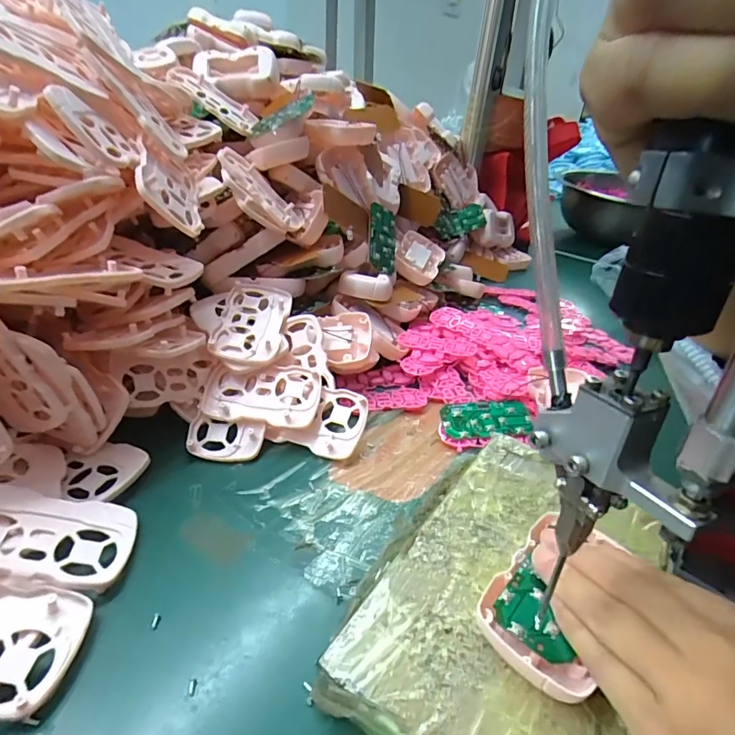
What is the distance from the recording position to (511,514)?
0.279m

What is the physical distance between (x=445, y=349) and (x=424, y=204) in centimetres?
24.8

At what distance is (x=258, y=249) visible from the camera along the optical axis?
412 millimetres

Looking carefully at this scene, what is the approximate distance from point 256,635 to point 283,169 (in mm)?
382

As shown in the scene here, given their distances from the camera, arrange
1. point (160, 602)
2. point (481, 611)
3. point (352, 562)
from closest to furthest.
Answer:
1. point (481, 611)
2. point (160, 602)
3. point (352, 562)

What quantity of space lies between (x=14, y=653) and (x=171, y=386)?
18.6 cm

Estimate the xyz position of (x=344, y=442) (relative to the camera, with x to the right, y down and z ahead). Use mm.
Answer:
(-17, 57, 347)

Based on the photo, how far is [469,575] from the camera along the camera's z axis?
0.244 m

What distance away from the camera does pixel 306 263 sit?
0.428 metres

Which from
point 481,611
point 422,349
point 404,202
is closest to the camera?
point 481,611

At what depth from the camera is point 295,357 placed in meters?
0.391

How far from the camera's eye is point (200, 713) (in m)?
0.203

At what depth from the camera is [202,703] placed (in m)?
0.207

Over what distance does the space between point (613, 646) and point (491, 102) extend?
715mm

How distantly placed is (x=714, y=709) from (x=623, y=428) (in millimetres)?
97

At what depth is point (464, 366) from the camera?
1.441 feet

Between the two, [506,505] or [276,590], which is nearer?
[276,590]

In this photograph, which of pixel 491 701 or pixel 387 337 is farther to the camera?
pixel 387 337

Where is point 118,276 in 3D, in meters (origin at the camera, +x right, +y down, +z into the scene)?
(-0.152, -0.056, 0.280)

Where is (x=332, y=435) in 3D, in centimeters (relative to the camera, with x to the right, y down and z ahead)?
(-2.7, 5.2, 35.1)

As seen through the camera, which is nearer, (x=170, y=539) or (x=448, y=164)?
(x=170, y=539)

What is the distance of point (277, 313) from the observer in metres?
0.397

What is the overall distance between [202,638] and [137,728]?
41 mm
